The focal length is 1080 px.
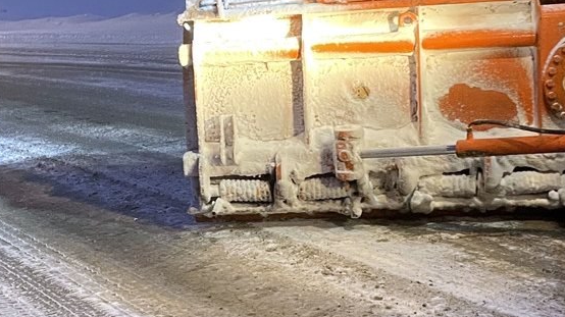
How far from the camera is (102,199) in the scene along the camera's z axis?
7.29m

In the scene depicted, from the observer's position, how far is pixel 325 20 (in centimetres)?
605

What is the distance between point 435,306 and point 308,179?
1.42 meters

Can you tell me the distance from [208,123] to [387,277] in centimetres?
148

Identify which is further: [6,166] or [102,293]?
[6,166]

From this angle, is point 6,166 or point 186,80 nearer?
point 186,80

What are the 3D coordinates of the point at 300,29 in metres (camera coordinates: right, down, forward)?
(0.10, -0.73, 6.06)

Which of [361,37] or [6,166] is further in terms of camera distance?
[6,166]

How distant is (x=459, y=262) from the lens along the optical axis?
5.46m

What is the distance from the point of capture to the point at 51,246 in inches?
243

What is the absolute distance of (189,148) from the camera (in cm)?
629

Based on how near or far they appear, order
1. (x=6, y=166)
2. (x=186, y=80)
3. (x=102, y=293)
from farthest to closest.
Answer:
(x=6, y=166) → (x=186, y=80) → (x=102, y=293)

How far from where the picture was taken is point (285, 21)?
6.11 m

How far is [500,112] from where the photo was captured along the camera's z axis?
601 cm

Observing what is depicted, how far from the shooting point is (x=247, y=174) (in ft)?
20.1

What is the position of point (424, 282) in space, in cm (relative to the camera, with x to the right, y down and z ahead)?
(67, 59, 518)

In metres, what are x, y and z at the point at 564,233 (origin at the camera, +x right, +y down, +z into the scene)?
(1.49, 0.40, 5.85)

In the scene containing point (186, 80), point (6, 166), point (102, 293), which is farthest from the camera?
point (6, 166)

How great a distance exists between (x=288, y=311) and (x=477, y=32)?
6.65ft

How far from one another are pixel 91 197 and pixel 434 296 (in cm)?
312

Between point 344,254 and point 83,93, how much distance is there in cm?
787

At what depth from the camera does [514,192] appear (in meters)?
5.91

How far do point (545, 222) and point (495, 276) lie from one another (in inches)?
39.3
